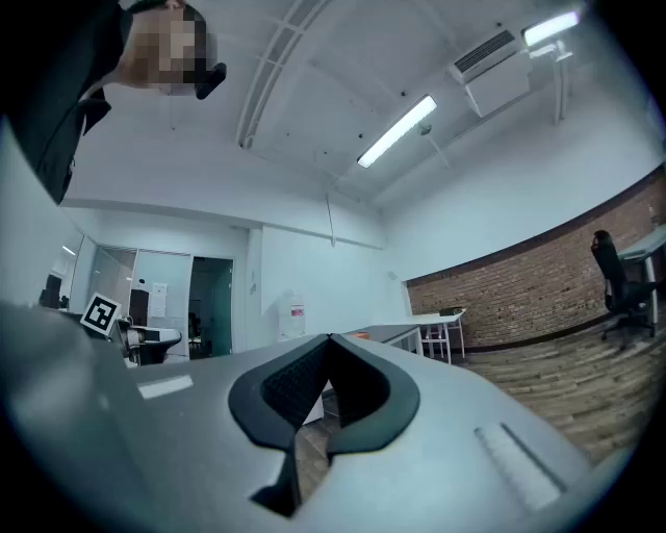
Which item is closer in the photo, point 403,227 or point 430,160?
point 430,160

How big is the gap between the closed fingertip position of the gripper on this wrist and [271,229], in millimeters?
1859

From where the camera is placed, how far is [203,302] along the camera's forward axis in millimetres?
2985

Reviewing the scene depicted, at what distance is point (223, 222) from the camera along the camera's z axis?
5.092ft

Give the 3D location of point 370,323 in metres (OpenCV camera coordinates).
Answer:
(0.576, 0.926, 2.209)

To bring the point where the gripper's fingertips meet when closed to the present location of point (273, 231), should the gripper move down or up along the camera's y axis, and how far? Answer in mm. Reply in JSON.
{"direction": "up", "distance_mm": 400}

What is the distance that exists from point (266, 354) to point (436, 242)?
2.74 m

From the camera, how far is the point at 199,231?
105.19 inches

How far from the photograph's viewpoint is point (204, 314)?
2949 mm

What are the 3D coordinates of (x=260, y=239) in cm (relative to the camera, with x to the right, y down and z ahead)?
(-83.8, -24.7, 174.1)

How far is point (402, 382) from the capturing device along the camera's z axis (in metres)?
0.05

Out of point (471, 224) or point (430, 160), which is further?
point (430, 160)

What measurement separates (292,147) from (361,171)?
3.765 ft

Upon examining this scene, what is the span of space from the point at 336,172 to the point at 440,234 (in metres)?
1.90

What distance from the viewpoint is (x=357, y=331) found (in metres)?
1.90

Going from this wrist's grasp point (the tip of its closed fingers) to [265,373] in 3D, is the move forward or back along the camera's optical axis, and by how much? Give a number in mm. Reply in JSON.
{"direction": "back", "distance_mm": 45}

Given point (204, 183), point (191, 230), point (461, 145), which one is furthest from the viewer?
point (191, 230)

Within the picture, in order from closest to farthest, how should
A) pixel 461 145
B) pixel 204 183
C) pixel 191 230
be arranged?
pixel 204 183 → pixel 461 145 → pixel 191 230

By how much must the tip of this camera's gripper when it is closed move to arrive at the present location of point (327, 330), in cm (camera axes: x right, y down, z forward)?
(-5.2, 78.2, 168.7)

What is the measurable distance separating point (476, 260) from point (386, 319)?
164.5cm

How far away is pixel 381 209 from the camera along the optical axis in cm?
319.9

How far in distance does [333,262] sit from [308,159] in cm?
159.3

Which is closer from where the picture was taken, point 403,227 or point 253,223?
point 253,223

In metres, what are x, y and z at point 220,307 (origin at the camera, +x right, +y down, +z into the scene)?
(-2.363, 0.985, 2.837)

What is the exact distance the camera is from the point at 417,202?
8.239 feet

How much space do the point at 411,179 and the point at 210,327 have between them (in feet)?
17.32

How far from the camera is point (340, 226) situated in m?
2.40
